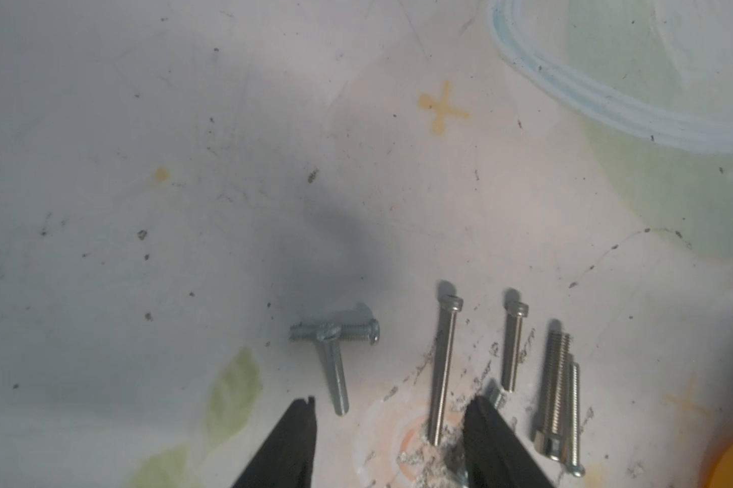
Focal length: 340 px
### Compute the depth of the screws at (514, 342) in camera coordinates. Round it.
15 centimetres

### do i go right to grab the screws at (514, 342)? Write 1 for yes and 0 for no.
1

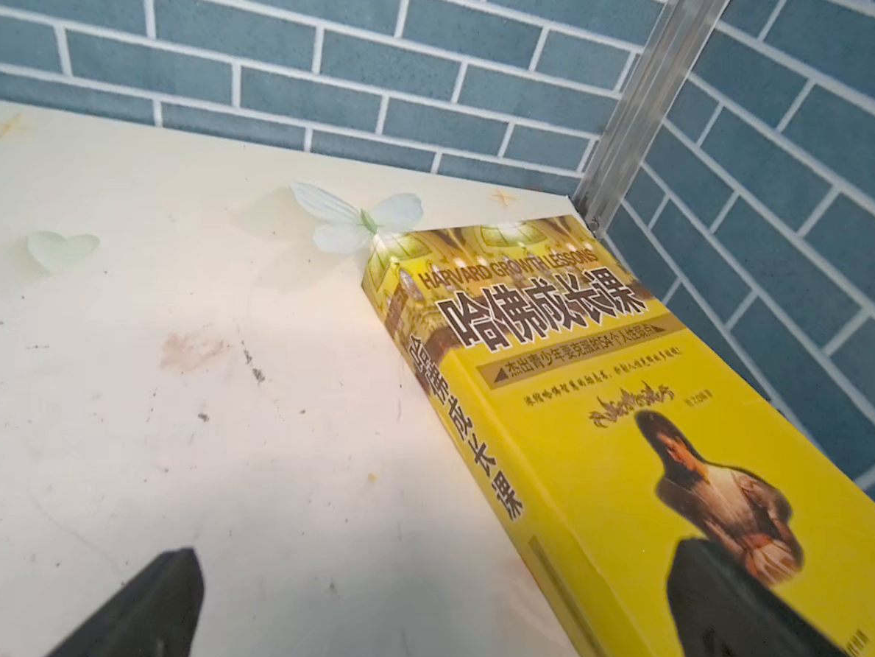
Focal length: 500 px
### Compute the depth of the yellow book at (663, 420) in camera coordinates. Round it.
25 centimetres

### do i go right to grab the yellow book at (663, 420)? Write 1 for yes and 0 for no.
1

